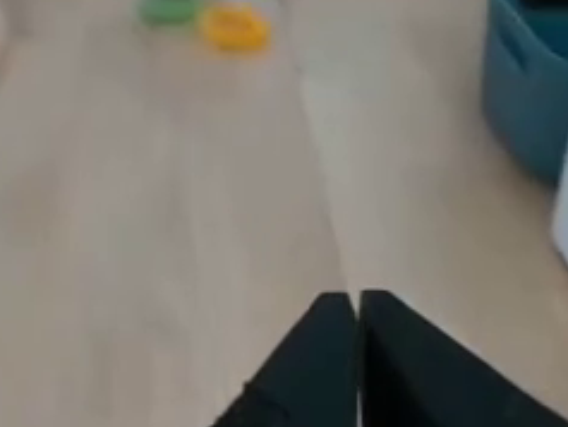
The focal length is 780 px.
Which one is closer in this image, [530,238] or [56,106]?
[530,238]

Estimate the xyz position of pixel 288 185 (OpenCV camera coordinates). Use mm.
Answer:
(2, -15, 418)

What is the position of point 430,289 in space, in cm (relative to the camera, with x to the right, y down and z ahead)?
(6.8, 3.5, 36.6)

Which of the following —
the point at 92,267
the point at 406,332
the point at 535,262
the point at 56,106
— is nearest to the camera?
the point at 406,332

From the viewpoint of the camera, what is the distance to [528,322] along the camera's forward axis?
13.93 inches

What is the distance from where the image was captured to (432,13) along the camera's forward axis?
60.8 centimetres

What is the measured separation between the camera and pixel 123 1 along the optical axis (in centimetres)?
57.8

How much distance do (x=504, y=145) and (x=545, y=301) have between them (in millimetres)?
127

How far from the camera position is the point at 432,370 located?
80 millimetres

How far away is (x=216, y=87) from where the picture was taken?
0.490 metres

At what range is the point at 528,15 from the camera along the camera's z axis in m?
0.494

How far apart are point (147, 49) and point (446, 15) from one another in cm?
24.0

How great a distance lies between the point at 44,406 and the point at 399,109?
0.291 meters

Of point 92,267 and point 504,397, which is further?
point 92,267

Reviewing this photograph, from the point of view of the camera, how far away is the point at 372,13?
0.599 m

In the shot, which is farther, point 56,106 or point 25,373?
point 56,106

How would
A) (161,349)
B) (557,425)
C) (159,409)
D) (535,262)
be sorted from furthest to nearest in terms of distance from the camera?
(535,262) > (161,349) > (159,409) > (557,425)

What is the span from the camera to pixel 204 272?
36.1 cm

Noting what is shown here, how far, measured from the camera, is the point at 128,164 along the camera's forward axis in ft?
1.379

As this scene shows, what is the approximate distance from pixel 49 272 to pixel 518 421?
0.310 meters

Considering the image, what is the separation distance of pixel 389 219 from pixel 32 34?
11.28 inches

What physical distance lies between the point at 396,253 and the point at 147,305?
0.125 m

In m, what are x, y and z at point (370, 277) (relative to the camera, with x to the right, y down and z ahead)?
(0.040, 0.030, 0.368)
